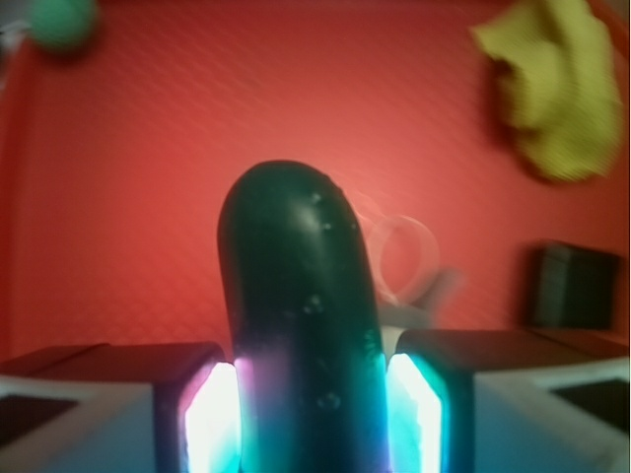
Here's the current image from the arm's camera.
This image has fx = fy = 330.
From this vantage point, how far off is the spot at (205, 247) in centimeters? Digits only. 17.6
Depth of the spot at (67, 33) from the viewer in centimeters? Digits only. 16.7
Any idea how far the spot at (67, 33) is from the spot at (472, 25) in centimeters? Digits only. 24.1
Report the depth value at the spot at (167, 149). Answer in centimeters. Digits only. 18.3
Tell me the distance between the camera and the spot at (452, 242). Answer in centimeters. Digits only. 17.7
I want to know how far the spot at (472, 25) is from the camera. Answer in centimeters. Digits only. 19.0
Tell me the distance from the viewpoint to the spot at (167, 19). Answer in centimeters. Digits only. 19.1
